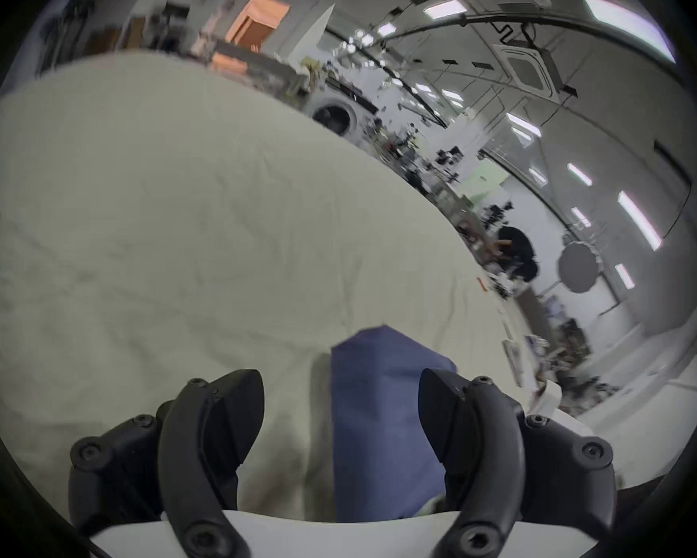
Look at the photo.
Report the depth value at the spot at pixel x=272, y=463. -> approximately 10.7 centimeters
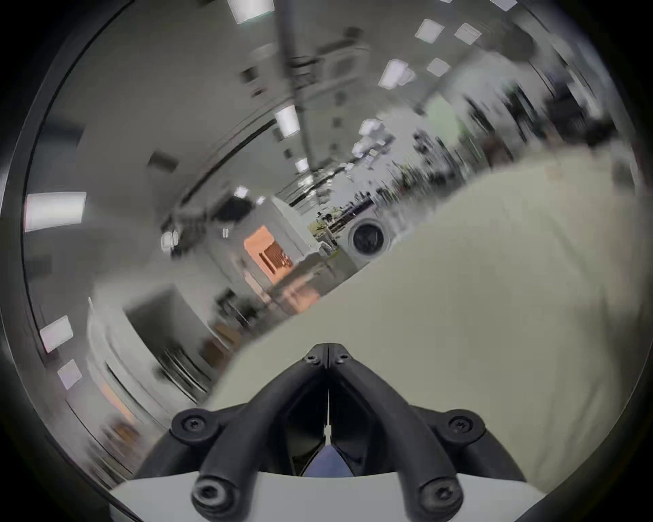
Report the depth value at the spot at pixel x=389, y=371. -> approximately 32.1 centimeters
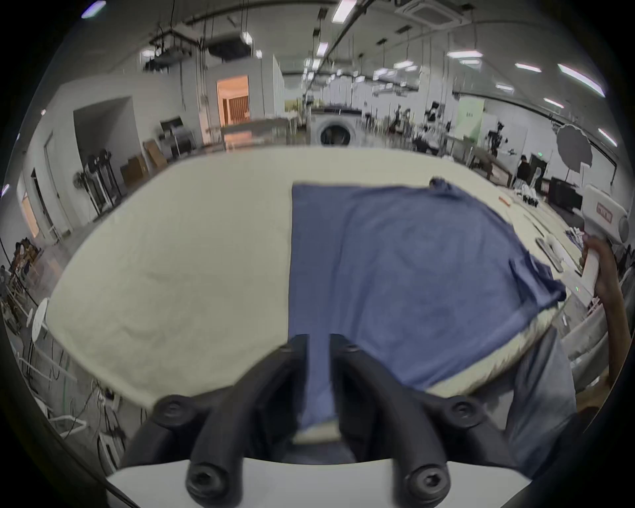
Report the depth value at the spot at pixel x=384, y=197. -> approximately 45.1 centimeters
